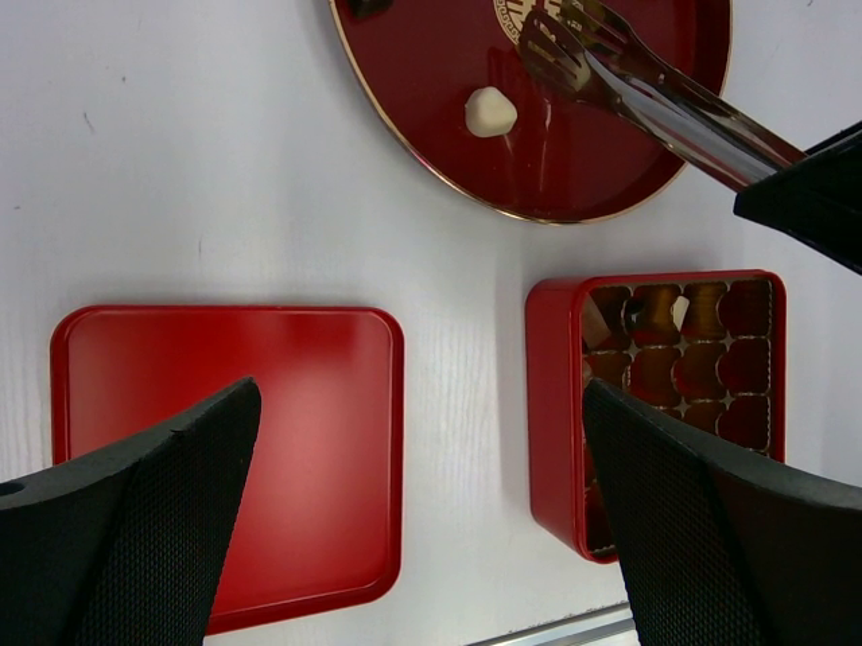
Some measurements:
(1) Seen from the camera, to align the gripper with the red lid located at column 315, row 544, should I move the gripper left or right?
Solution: Left
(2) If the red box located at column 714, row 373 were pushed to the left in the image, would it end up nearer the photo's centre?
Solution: Yes
